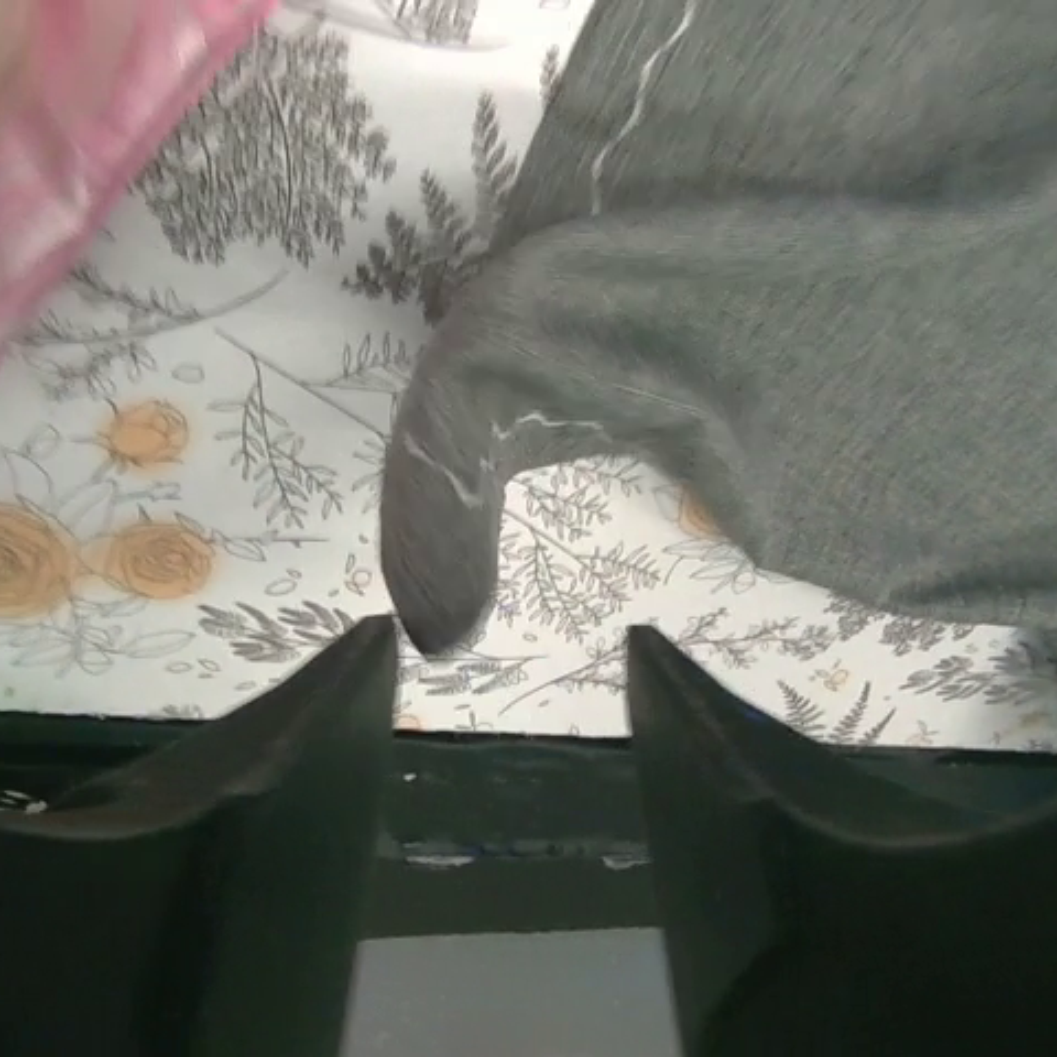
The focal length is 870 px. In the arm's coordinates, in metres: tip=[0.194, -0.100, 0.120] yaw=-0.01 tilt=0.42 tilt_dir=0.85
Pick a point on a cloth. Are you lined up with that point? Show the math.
Cloth: at (139, 529)
Spot straight below the gripper: (444, 494)
Gap right in the image ≈ -0.075 m
Gap up in the image ≈ -0.029 m
Image right, in the arm's axes = (cos(yaw), sin(yaw)) = (cos(-0.01), sin(-0.01)) = (1.000, -0.010)
Image up, in the arm's axes = (-sin(yaw), cos(yaw)) = (0.010, 1.000)
Move = gap right * image right + gap up * image up = -0.075 * (1.000, -0.010) + (-0.029) * (0.010, 1.000) = (-0.075, -0.028) m
Target = tip + move = (0.194, -0.100) + (-0.075, -0.028) = (0.119, -0.128) m
Distance to move = sqrt((-0.075)^2 + (-0.028)^2) = 0.080 m
Lined up (within 0.02 m)? 0.080 >= 0.02, so no
